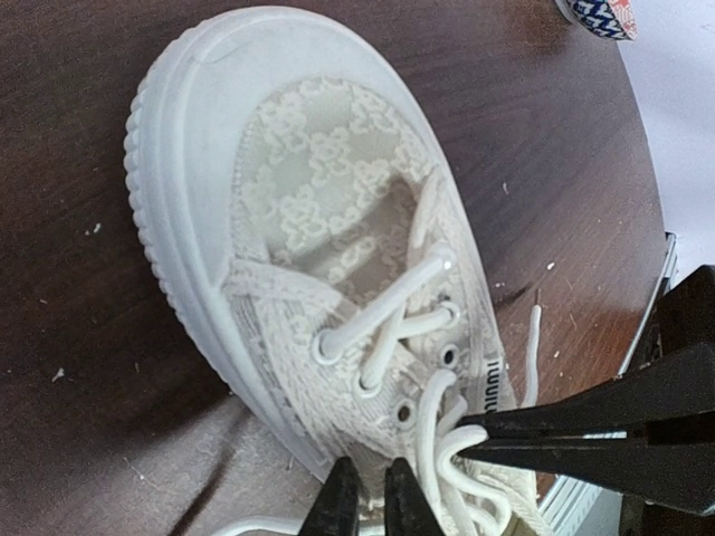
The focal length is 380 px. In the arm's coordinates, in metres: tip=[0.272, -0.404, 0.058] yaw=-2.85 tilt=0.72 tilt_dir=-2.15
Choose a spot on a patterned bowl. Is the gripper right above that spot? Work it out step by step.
Patterned bowl: pixel (609, 19)
Where the gripper would land: (371, 474)
Offset right in the picture ~ 0.236 m
Offset up in the picture ~ 0.274 m
Picture right, in the arm's axes = (cos(yaw), sin(yaw)) = (cos(-2.85), sin(-2.85)) = (-0.958, -0.287)
Picture up, in the arm's axes = (-sin(yaw), cos(yaw)) = (0.287, -0.958)
Move = offset right * picture right + offset up * picture up = 0.236 * (-0.958, -0.287) + 0.274 * (0.287, -0.958) = (-0.147, -0.330) m
Target = tip + move = (0.272, -0.404) + (-0.147, -0.330) = (0.125, -0.734) m
Length of the move = sqrt((-0.147)**2 + (-0.330)**2) = 0.361 m
Lined up (within 0.02 m)? 0.361 >= 0.02, so no
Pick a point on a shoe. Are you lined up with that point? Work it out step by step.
Shoe: pixel (306, 237)
Where the gripper would land: (371, 474)
Offset right in the picture ~ -0.011 m
Offset up in the picture ~ 0.065 m
Picture right, in the arm's axes = (cos(yaw), sin(yaw)) = (cos(-2.85), sin(-2.85)) = (-0.958, -0.287)
Picture up, in the arm's axes = (-sin(yaw), cos(yaw)) = (0.287, -0.958)
Move = offset right * picture right + offset up * picture up = -0.011 * (-0.958, -0.287) + 0.065 * (0.287, -0.958) = (0.029, -0.059) m
Target = tip + move = (0.272, -0.404) + (0.029, -0.059) = (0.301, -0.463) m
Length of the move = sqrt(0.029**2 + (-0.059)**2) = 0.066 m
Lined up (within 0.02 m)? 0.066 >= 0.02, so no
